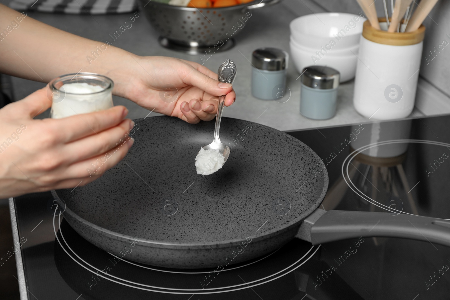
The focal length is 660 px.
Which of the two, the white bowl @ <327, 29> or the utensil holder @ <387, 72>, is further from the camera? The white bowl.
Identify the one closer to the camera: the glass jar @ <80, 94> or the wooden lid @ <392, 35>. The glass jar.
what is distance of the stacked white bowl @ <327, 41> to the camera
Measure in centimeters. 110.2 cm.
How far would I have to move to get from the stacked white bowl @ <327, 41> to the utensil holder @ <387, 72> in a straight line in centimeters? 12.4 cm.
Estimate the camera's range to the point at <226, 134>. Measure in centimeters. 97.1 cm.
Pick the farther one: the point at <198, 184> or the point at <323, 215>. The point at <198, 184>.
